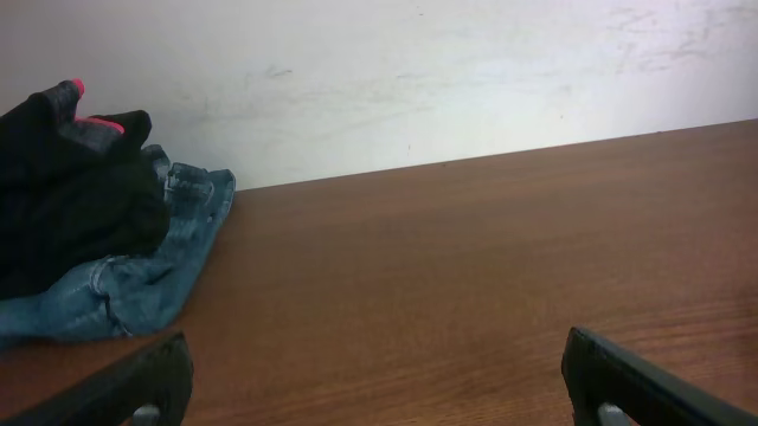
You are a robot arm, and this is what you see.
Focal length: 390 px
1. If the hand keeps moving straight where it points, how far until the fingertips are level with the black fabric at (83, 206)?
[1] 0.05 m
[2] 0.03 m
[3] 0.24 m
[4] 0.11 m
[3] 0.24 m
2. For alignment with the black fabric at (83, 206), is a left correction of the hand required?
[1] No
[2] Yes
[2] Yes
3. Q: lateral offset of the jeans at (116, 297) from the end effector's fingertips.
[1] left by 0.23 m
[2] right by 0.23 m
[1] left by 0.23 m
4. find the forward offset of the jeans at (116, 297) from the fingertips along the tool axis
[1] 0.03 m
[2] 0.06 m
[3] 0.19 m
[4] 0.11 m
[3] 0.19 m
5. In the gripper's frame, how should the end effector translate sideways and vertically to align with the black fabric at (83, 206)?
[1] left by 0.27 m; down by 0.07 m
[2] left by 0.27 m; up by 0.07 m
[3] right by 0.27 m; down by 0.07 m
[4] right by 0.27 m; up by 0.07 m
[1] left by 0.27 m; down by 0.07 m
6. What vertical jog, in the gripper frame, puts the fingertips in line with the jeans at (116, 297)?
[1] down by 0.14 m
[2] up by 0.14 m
[1] down by 0.14 m
